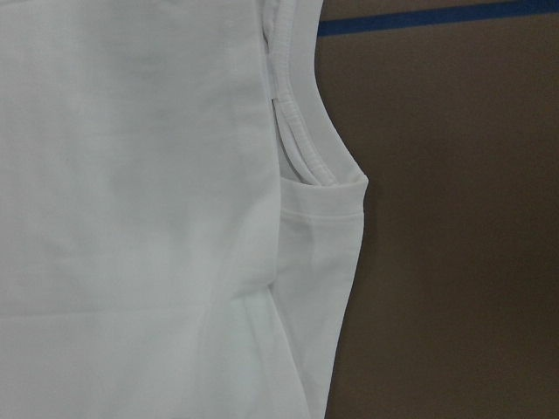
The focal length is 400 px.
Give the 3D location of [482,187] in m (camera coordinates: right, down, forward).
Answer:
(0.130, -0.014, 0.260)

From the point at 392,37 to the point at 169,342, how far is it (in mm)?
258

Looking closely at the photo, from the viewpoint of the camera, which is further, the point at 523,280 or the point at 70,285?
the point at 70,285

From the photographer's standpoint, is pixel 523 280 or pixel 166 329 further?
pixel 166 329

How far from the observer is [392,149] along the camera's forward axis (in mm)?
266

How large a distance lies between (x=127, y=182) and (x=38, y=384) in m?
0.165

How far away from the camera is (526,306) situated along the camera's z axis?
0.849ft

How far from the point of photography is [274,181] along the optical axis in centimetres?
27.2

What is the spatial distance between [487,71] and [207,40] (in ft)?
0.609

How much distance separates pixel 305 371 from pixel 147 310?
4.66 inches

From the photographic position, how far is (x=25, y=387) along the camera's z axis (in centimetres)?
29.8

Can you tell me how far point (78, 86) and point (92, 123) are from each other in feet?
0.093

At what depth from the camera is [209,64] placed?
0.905 feet

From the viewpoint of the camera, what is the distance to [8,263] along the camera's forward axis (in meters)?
0.297

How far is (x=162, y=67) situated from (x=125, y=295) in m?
0.162

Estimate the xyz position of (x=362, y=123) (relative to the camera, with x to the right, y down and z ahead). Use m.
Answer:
(0.054, -0.056, 0.267)

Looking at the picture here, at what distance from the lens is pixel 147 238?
28.4 centimetres

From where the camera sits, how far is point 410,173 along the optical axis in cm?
26.5

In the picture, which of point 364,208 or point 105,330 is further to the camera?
point 105,330

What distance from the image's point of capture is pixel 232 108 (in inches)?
10.81

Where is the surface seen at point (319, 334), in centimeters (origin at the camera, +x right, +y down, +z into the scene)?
(2.6, 8.6, 27.4)
